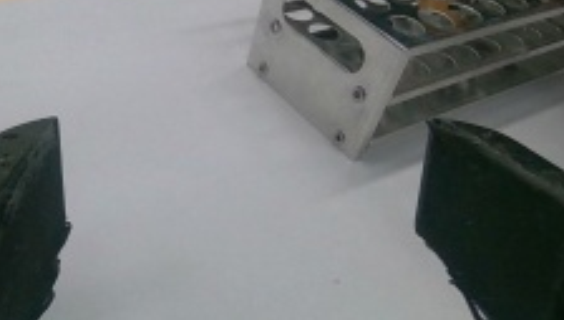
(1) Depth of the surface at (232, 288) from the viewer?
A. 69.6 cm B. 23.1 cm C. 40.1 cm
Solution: B. 23.1 cm
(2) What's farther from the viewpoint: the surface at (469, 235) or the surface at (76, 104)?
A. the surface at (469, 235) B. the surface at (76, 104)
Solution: B. the surface at (76, 104)
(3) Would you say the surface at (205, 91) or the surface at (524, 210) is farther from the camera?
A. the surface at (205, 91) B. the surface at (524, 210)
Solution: A. the surface at (205, 91)
